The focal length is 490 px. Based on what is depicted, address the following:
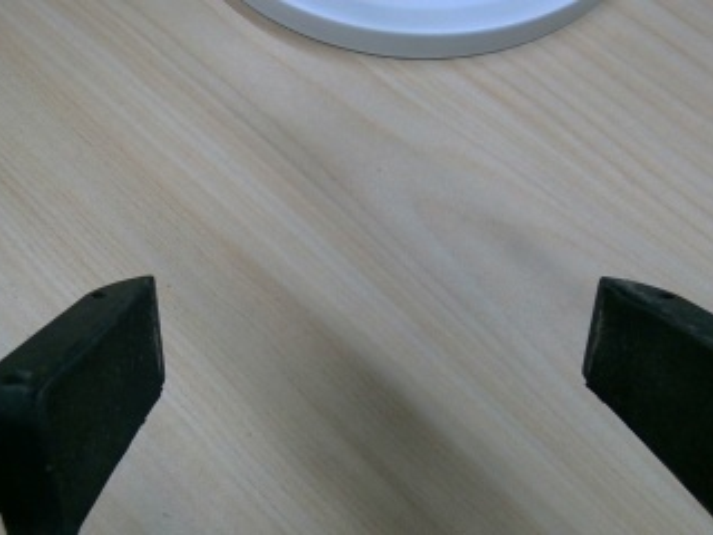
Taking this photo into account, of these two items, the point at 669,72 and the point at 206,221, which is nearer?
the point at 206,221

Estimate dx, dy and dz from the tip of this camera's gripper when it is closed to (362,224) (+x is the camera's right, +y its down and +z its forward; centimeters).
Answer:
(-0.1, -2.1, 5.1)

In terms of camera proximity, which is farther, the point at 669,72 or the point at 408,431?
the point at 669,72

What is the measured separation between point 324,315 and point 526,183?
0.084m

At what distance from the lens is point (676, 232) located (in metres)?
0.169

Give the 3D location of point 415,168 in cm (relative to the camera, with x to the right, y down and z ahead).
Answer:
(2.0, -3.4, 17.0)

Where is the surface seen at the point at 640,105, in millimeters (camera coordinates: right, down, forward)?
(103, -59, 180)

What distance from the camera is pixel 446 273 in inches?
6.35

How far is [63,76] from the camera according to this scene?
17.2 cm

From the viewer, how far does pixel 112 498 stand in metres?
0.139

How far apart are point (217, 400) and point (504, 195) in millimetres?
117

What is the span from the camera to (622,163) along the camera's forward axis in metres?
0.174

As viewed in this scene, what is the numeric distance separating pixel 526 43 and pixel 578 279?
9.1 cm

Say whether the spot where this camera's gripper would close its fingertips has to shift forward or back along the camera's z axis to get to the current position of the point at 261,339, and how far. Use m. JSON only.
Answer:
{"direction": "forward", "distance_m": 0.040}

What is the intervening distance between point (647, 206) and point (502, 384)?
8.1 cm

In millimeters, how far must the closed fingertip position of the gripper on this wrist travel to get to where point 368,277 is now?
47

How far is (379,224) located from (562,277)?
2.47 inches

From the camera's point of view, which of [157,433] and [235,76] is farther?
[235,76]

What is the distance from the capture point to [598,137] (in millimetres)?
176

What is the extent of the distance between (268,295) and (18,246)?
0.283 feet

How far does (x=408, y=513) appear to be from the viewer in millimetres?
143

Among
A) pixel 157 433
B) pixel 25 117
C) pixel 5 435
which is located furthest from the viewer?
pixel 25 117

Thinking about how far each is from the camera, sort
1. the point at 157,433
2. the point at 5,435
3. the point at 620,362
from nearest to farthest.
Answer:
the point at 5,435 < the point at 620,362 < the point at 157,433

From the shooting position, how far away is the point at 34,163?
0.163m

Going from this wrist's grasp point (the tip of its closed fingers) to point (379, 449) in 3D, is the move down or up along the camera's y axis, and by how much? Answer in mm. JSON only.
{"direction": "down", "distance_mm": 49}

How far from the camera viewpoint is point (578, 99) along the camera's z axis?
0.180 meters

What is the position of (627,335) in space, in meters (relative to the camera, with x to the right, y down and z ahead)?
(0.047, 0.012, 0.087)
